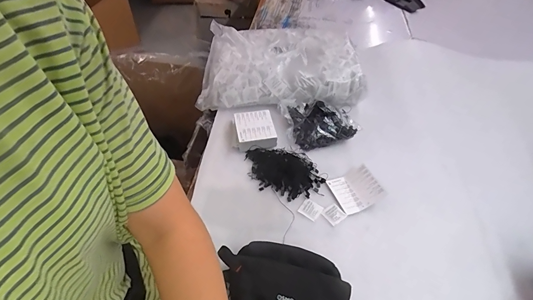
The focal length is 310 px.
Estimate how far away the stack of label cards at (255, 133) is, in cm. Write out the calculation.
Edge pixels: (236, 136), (276, 130)
Actual size ≈ 9.8 cm
Apparent size = √((276 - 236)² + (136 - 130)²) = 40 px
Distance from the camera = focal length · actual size / apparent size = 310 · 9.8 / 40 = 76.0 cm
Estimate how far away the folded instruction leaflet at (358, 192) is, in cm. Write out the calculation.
Edge pixels: (337, 200), (374, 177)
Actual size ≈ 9.5 cm
Apparent size = √((374 - 337)² + (200 - 177)²) = 44 px
Distance from the camera = focal length · actual size / apparent size = 310 · 9.5 / 44 = 66.9 cm
